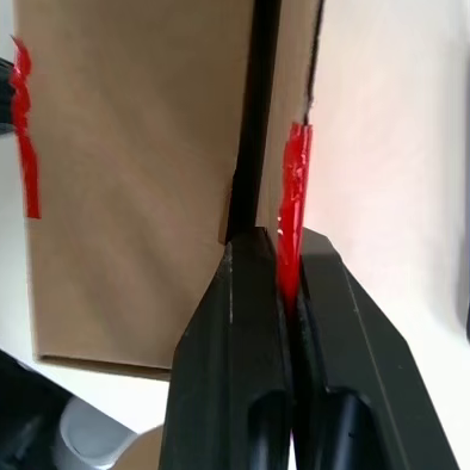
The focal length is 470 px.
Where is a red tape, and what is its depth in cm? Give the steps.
Pixel: (301, 135)
Edge pixels: (283, 303), (299, 124)
Apparent size = √((299 - 283)² + (303 - 124)²) = 180 px
True size ≈ 2.9 cm
Distance from the camera = focal length · true size / apparent size = 470 · 2.9 / 180 = 7.6 cm
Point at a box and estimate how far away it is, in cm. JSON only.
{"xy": [168, 24], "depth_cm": 10.0}
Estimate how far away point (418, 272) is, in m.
0.20
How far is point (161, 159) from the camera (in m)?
0.10
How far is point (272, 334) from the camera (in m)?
0.06
